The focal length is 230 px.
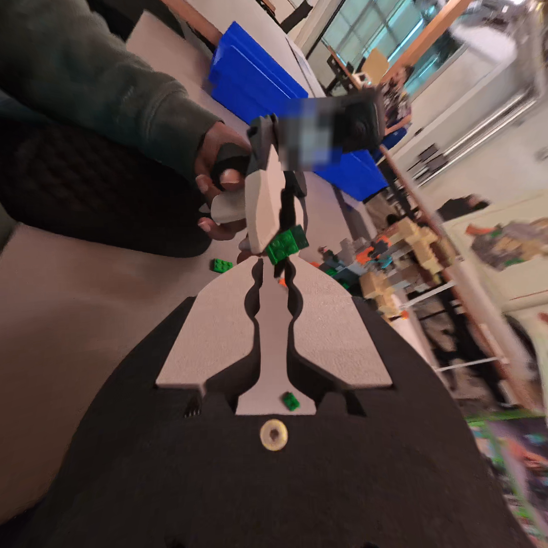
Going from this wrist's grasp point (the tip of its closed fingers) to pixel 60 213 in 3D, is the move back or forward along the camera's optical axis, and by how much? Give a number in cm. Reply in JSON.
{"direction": "forward", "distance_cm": 4.2}

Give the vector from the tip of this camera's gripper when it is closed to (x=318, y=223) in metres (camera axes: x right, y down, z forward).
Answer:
(0.102, -0.106, 0.382)

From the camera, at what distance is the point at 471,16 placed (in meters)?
3.80

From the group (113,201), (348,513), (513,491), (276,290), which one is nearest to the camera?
(348,513)

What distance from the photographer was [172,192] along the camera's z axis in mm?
269

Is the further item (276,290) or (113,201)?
(276,290)

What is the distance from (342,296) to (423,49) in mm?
5232

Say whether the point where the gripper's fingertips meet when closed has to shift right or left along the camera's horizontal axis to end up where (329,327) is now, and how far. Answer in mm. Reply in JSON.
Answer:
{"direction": "right", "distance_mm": 19}

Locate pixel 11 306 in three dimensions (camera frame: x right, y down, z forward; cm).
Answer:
(-17.6, 2.2, 15.4)

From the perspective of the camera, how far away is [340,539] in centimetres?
3.7

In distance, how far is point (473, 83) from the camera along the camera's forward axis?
3.97m

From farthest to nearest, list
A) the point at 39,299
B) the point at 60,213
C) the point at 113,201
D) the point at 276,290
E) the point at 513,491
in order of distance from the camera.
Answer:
the point at 513,491, the point at 276,290, the point at 113,201, the point at 60,213, the point at 39,299

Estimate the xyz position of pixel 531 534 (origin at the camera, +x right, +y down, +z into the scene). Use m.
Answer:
(0.396, 0.401, 0.354)

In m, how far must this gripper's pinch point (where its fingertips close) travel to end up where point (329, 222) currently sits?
0.46

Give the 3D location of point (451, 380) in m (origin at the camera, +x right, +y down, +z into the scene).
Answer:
(1.665, 1.001, 2.154)

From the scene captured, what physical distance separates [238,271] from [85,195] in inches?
7.44

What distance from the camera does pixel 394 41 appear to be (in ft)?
15.26

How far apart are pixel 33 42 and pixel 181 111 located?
0.12 meters

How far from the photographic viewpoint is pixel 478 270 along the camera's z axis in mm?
406

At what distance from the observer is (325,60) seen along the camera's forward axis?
15.262 feet

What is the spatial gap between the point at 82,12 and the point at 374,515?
38.4 centimetres

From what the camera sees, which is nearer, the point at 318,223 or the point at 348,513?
the point at 348,513

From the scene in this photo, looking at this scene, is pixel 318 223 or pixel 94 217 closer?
pixel 94 217

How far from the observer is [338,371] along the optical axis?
67mm

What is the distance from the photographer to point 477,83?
3788 millimetres

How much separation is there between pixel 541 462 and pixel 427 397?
1.819 ft

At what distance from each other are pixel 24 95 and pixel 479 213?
680 millimetres
